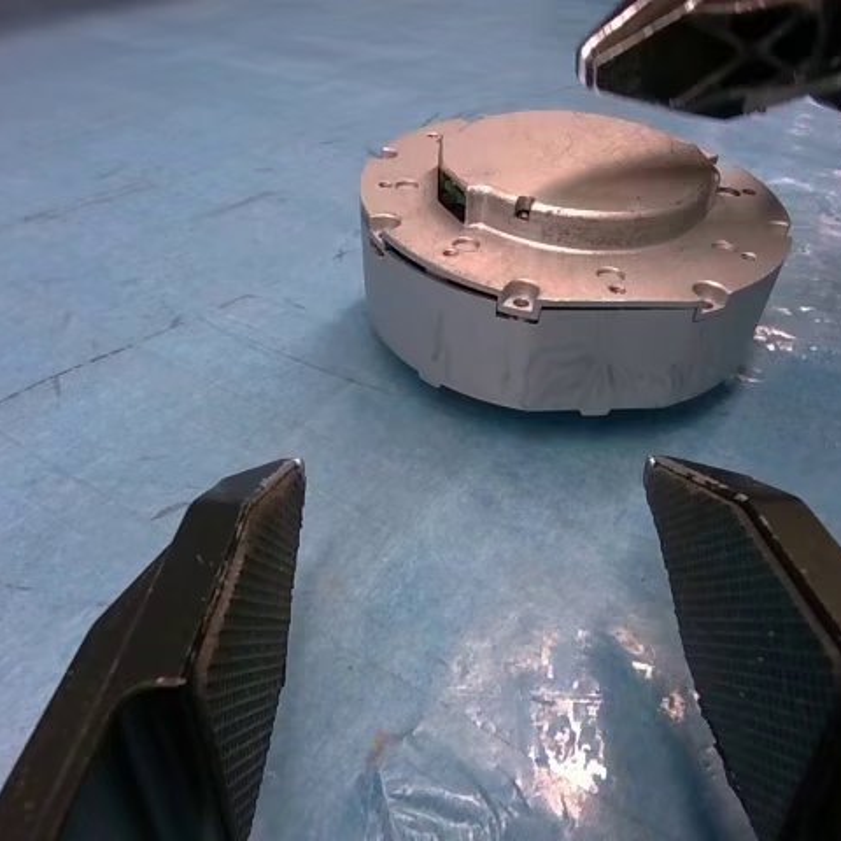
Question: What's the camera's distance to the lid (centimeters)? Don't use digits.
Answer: Fourteen centimetres

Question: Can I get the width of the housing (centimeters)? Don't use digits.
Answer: Nine centimetres

